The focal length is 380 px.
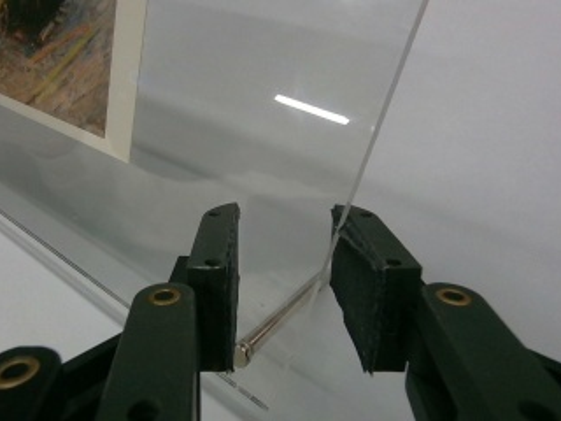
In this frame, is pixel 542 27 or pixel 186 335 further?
pixel 542 27

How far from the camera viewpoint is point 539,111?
227 mm

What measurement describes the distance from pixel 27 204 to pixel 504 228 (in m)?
0.254

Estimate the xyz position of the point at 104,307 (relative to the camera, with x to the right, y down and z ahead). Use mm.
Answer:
(-80, 44, 168)

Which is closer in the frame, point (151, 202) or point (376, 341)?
point (376, 341)

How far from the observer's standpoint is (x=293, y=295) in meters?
0.168

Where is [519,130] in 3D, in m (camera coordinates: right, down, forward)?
(0.132, -0.044, 0.219)

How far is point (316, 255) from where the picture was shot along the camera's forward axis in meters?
0.179

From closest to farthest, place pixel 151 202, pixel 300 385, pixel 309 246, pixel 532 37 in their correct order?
pixel 300 385 < pixel 309 246 < pixel 151 202 < pixel 532 37

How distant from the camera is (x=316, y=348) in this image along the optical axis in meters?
0.154

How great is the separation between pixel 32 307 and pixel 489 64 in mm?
302

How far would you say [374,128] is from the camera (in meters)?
0.227

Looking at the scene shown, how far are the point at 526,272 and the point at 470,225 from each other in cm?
3.0

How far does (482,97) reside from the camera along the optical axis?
238mm

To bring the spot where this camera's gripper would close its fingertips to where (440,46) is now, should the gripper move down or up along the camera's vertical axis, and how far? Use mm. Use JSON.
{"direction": "up", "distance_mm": 120}

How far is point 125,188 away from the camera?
217 millimetres

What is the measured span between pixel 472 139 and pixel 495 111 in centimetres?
2.9

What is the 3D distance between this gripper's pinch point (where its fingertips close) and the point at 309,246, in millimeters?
72

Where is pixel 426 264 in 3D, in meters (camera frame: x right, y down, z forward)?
(0.065, 0.024, 0.174)

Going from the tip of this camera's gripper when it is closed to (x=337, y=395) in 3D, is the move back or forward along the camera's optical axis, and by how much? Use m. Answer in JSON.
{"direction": "forward", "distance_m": 0.030}

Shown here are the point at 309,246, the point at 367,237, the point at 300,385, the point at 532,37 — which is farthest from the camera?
the point at 532,37

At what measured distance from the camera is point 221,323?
0.252ft

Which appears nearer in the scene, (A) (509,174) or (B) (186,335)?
(B) (186,335)

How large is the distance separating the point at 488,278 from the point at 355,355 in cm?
6.8

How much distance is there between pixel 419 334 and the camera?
7.2 centimetres

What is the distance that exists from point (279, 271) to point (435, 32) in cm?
22.0

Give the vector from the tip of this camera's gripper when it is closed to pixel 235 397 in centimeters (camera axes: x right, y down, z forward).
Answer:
(-1.8, 6.5, 3.1)
